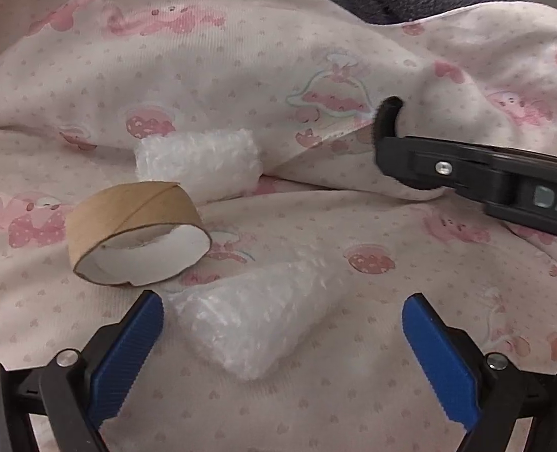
**Question:** Find a bubble-wrap roll. Give the pixel, then the depth in m. Format: JSON
**Answer:** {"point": [197, 164], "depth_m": 0.137}

**Question:** Guess how far the bubble-wrap wad near (254, 323) is from the lens. (in m) Format: JSON
**Answer:** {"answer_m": 0.098}

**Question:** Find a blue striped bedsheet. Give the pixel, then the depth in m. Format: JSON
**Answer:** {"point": null, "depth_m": null}

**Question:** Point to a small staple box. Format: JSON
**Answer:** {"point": null}

**Question:** Range to the pink patterned bedsheet near (31, 86)? (in m) Format: JSON
**Answer:** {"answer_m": 0.129}

